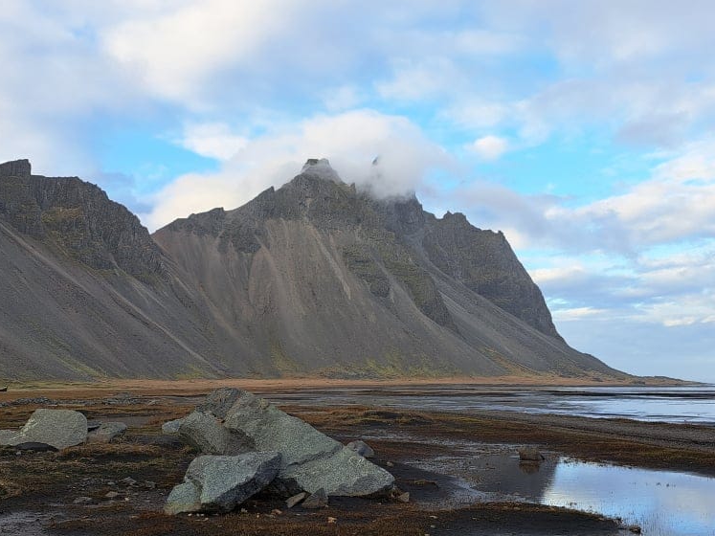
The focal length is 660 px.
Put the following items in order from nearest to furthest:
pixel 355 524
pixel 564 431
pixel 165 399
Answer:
pixel 355 524, pixel 564 431, pixel 165 399

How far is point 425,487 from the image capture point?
2456 cm

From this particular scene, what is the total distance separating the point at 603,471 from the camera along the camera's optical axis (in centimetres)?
3104

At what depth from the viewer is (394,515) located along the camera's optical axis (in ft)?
63.1

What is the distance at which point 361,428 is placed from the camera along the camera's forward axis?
4916cm

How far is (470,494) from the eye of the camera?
78.6ft

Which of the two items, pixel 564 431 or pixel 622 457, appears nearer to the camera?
pixel 622 457

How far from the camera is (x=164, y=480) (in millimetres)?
24288

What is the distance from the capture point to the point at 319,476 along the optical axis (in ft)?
72.8

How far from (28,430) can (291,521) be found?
57.0 ft

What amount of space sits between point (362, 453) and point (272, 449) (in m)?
6.37

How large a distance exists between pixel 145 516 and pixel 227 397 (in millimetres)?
13506

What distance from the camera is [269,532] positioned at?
655 inches

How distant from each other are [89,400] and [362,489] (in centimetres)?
5746

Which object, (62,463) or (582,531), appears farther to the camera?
(62,463)

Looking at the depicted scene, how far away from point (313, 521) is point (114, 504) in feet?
21.3

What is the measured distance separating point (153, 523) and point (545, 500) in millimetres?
13513

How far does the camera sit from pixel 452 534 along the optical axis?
17.4 m

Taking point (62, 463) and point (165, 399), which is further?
point (165, 399)

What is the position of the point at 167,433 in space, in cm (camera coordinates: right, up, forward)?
(-991, -868, 3384)

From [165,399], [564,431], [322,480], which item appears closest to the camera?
[322,480]

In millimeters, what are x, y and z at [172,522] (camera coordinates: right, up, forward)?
(-4955, -6836, 17280)

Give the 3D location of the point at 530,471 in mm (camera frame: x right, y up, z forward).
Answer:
(7864, -9347, 30350)
